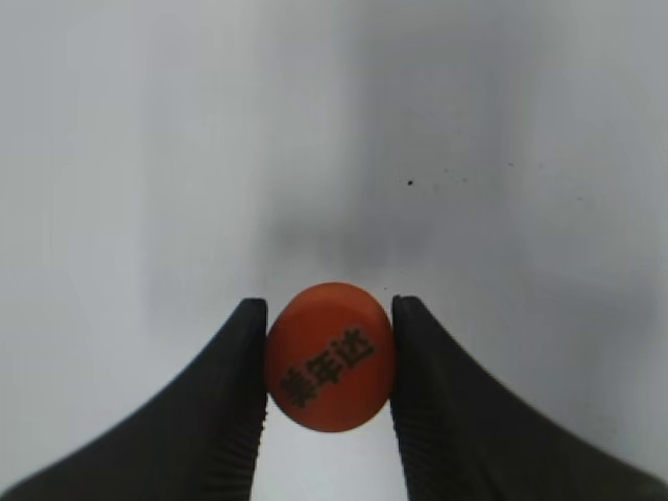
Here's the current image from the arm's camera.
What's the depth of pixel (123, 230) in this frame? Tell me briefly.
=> Somewhere near 14.8 centimeters.
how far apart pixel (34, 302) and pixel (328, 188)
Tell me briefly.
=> approx 9.3 centimeters
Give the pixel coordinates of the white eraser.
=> No white eraser in view, so I can't say.
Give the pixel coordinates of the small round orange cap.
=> (330, 356)
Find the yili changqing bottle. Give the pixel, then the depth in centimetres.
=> The camera can't see the yili changqing bottle from here.
